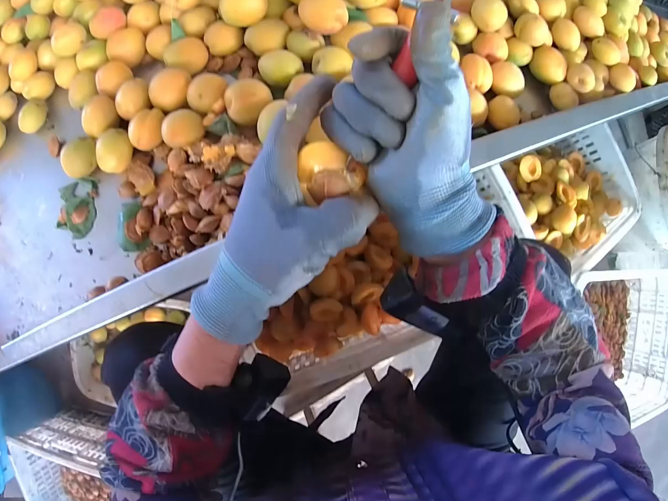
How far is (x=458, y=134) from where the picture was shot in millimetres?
164

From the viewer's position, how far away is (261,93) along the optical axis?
0.940ft

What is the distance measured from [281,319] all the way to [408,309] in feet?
1.087

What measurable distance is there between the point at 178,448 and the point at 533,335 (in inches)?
10.36

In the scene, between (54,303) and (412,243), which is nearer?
(412,243)

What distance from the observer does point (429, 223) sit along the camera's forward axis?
0.624 ft

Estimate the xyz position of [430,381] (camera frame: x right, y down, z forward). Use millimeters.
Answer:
(128, 167, 403)

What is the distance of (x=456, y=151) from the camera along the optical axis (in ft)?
0.545

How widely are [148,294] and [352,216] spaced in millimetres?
189

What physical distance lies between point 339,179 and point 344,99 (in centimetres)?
4.9

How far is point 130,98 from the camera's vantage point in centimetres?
27.9

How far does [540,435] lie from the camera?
7.36 inches

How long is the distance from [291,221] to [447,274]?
98 mm

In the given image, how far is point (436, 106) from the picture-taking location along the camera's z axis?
0.161 m

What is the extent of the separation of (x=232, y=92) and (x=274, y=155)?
0.485ft

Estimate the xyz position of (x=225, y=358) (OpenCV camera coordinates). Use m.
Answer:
(-0.070, 0.072, 0.209)

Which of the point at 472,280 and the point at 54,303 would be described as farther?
the point at 54,303

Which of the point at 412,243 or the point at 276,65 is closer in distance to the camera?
the point at 412,243

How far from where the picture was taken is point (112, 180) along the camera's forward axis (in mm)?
312

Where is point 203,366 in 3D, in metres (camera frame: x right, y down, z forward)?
(-0.083, 0.075, 0.199)

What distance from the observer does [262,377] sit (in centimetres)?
25.2
